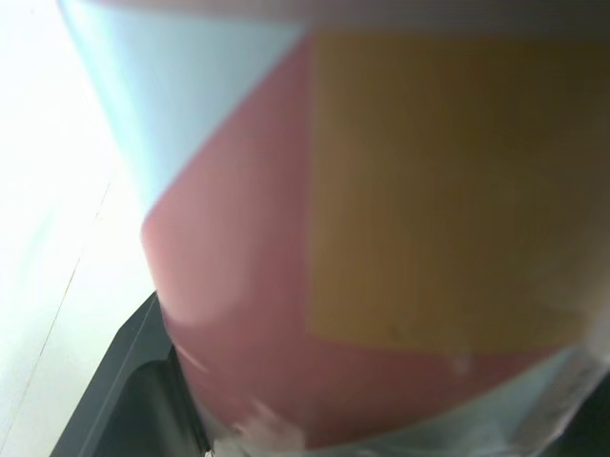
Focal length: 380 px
Q: How far away from the viewer does point (x=418, y=214) sit (centimetres)?
A: Depth: 6.5 cm.
Q: How far from point (x=382, y=337) is point (x=223, y=241) (centimetres)?
A: I get 3.5 cm.
Q: Can you estimate how far point (x=395, y=402) is from point (x=377, y=243) (centimetres)?
A: Around 2.6 cm.
Q: How far away from the viewer does point (x=527, y=220) sit (centimetres)?
A: The camera is 7.4 cm from point (x=527, y=220).
Q: Camera distance of point (x=377, y=243) (centimetres)?
A: The depth is 6.6 cm.
Q: Depth reading at point (x=382, y=337) (centimetres)?
A: Approximately 6.6 cm.
Q: Estimate the camera's range to point (x=395, y=402). Measure in centimetres.
A: 6.1 cm, roughly.
